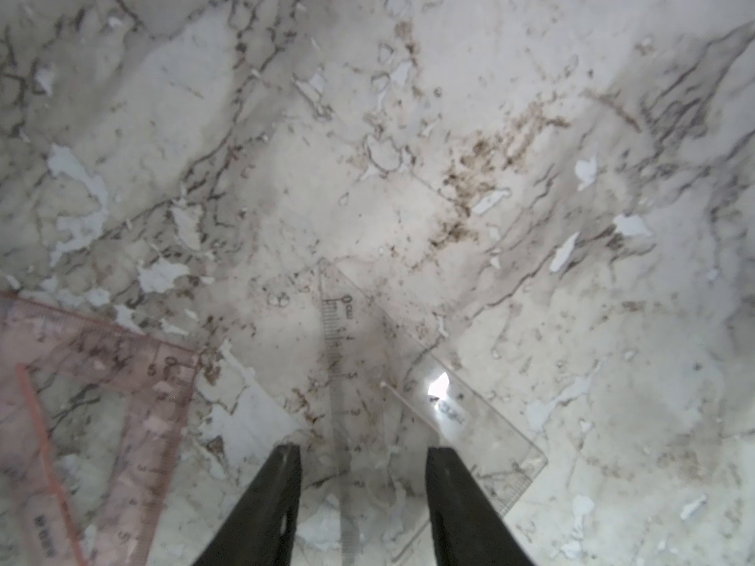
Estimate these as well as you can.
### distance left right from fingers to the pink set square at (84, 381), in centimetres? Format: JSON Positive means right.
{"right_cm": -7.8}

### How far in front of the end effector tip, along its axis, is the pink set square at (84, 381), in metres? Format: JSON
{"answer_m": 0.010}

